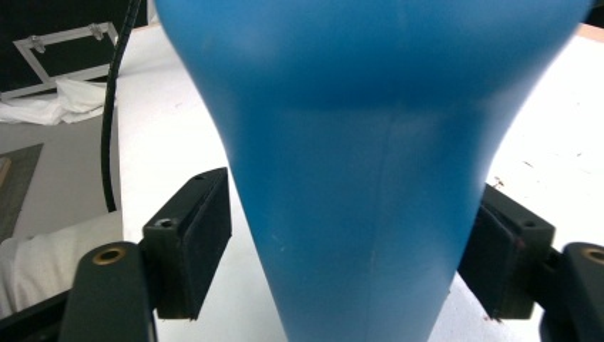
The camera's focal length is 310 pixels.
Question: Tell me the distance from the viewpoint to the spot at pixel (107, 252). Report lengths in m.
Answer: 0.064 m

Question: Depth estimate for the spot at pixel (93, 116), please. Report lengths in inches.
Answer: 64.5 in

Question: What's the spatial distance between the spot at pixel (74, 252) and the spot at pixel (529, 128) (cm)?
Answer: 47.4 cm

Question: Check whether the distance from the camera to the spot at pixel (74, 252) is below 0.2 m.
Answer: no

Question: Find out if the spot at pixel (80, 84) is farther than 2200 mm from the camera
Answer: no

